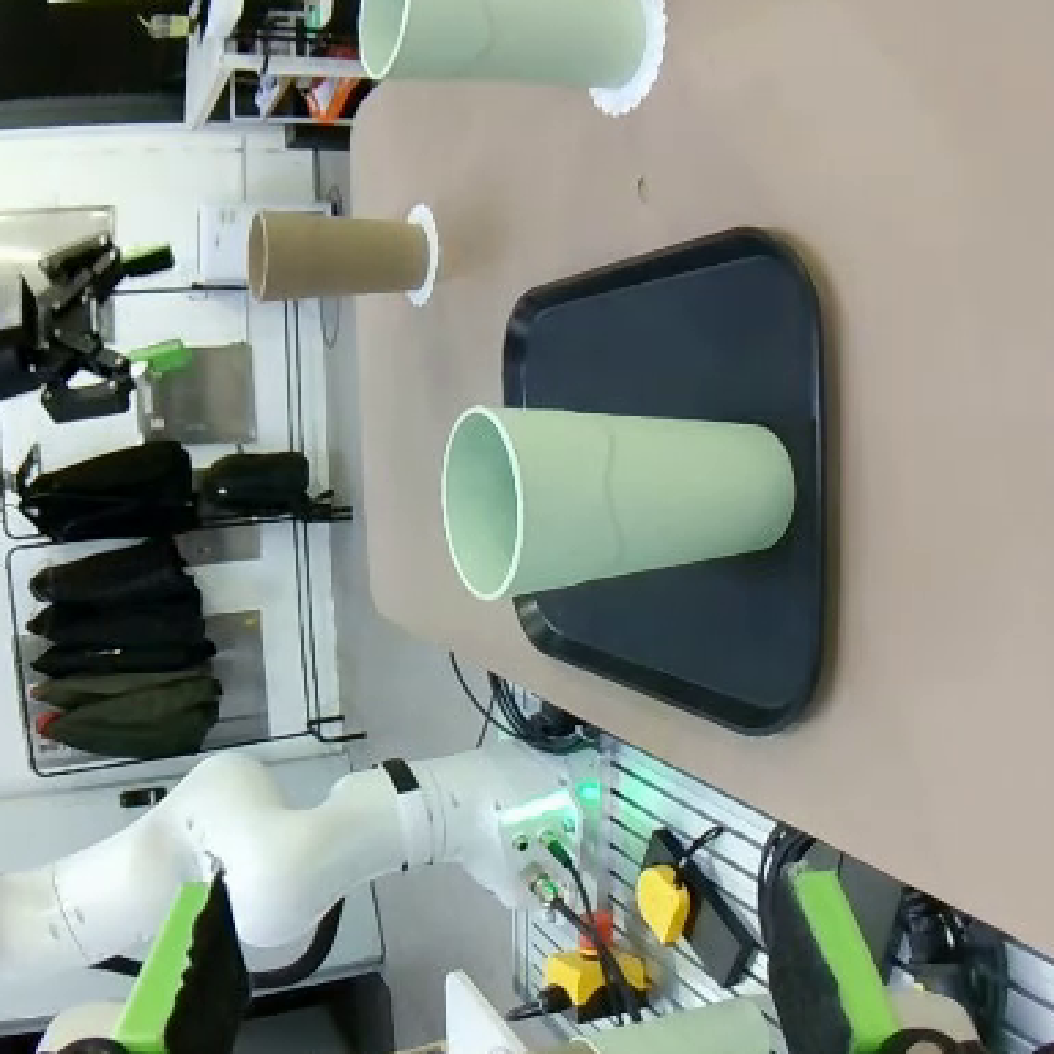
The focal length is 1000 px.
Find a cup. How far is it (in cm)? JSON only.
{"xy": [559, 496], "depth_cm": 41.0}
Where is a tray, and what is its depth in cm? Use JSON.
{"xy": [704, 329], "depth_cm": 52.3}
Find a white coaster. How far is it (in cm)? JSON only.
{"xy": [625, 97], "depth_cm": 55.7}
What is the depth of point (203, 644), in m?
3.812
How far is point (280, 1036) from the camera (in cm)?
498.2
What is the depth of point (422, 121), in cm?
85.5
